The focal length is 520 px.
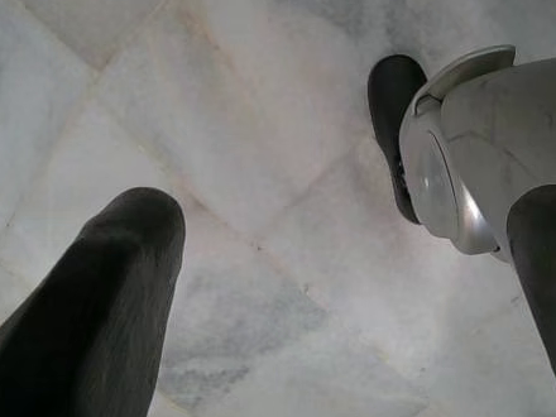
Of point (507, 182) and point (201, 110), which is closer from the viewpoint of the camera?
point (507, 182)

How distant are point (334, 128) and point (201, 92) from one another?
152mm

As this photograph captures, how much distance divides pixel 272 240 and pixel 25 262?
1.003 ft

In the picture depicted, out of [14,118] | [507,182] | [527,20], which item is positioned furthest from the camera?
[14,118]

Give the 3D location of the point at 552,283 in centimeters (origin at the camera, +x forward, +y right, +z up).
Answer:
(8.2, 4.6, -1.3)

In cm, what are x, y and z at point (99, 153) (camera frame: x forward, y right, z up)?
(60.1, -20.5, 6.4)

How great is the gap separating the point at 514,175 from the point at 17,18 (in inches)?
23.20

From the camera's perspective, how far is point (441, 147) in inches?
9.62

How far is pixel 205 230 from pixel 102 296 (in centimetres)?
54.3

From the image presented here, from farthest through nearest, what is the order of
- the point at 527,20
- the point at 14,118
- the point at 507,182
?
the point at 14,118
the point at 527,20
the point at 507,182

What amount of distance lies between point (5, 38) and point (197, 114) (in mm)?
232

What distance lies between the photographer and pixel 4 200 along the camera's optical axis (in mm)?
630

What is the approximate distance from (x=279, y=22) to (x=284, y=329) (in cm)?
35.5

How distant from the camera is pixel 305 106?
0.556 meters

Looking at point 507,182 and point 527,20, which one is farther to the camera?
point 527,20

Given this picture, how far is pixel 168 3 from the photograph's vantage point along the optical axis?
0.547m

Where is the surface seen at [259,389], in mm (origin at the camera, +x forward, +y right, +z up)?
(645, -21, -225)

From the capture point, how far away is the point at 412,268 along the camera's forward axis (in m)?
0.583

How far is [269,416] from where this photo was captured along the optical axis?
651 millimetres

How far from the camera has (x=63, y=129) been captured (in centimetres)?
59.9

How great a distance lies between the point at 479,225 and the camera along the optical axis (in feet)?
0.776

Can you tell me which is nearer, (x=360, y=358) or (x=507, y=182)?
(x=507, y=182)

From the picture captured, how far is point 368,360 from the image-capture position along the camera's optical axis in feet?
2.025
